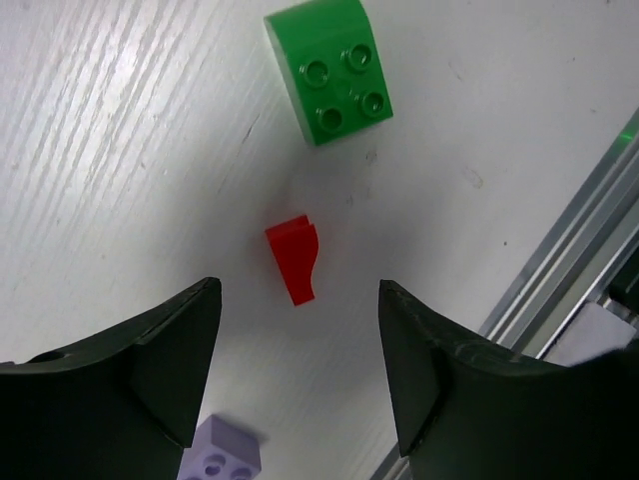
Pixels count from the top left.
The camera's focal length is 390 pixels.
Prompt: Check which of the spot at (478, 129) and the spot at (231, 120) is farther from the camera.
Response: spot at (478, 129)

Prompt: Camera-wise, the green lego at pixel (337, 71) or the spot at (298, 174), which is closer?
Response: green lego at pixel (337, 71)

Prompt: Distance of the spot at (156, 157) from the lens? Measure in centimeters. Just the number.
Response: 15

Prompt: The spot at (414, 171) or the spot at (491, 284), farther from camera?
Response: spot at (491, 284)

